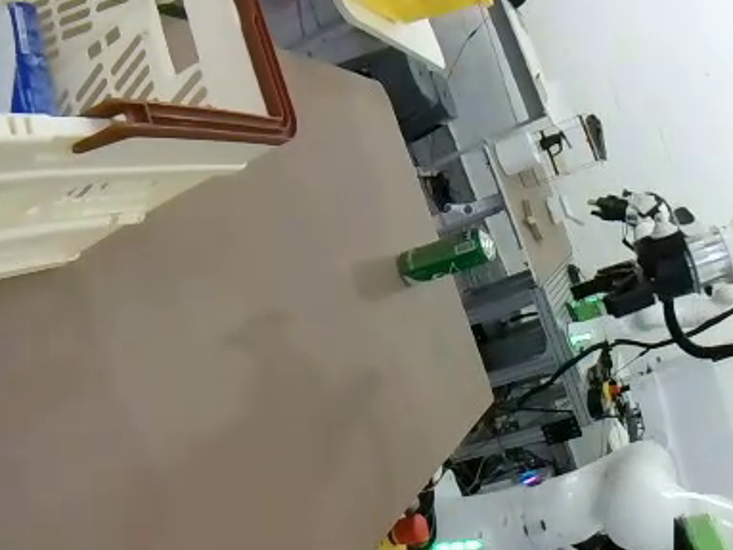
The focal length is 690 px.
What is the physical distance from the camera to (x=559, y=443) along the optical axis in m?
2.980

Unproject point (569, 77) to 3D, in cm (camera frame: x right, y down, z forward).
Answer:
(131.4, -135.7, 439.6)

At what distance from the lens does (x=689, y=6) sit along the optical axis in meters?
3.999

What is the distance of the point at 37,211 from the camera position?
1.046ft

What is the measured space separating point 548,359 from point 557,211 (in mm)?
909

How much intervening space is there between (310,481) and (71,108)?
39.7cm

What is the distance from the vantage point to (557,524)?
0.957 m

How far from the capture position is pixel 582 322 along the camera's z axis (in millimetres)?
2950

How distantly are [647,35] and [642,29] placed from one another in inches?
2.13

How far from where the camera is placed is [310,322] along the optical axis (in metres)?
0.741

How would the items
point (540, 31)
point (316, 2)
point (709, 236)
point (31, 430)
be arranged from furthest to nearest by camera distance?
point (540, 31) > point (316, 2) > point (709, 236) > point (31, 430)

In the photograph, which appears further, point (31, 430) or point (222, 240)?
point (222, 240)

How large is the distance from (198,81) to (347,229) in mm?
505

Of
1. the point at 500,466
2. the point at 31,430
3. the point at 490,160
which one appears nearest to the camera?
the point at 31,430

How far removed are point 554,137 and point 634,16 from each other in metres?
1.859

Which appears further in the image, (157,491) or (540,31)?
(540,31)

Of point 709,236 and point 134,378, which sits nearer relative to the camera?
point 134,378

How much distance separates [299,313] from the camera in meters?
0.728

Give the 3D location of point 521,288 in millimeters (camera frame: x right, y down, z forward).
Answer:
(715, 55, 3148)

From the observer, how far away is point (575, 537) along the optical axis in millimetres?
954

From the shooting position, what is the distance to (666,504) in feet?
2.828

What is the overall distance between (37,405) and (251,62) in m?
0.248

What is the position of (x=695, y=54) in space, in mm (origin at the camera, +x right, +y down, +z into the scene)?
(2082, -1514, 4035)
